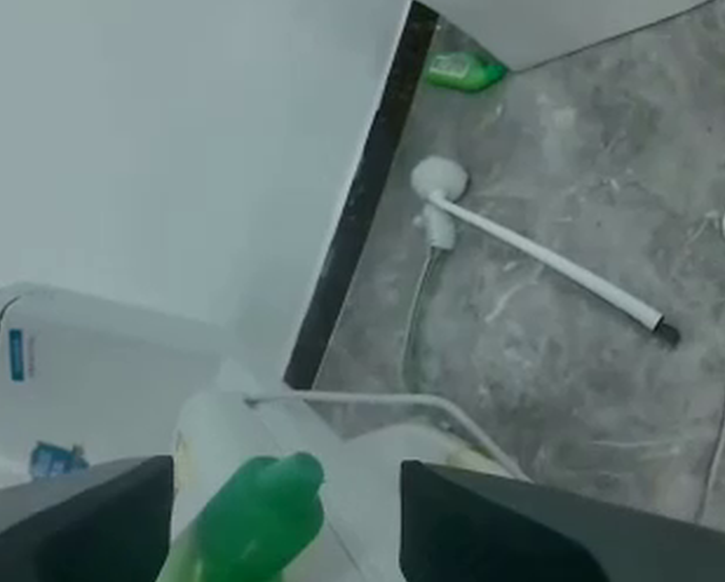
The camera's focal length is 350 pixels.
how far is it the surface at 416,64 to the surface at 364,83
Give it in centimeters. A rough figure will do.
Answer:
17
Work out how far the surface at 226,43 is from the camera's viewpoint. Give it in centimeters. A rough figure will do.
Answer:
65
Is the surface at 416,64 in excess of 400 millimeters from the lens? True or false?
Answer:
True
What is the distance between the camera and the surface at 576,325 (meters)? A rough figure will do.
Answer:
0.56
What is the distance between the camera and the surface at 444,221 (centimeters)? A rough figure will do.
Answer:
74
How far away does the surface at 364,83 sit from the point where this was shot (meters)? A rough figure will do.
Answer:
0.86
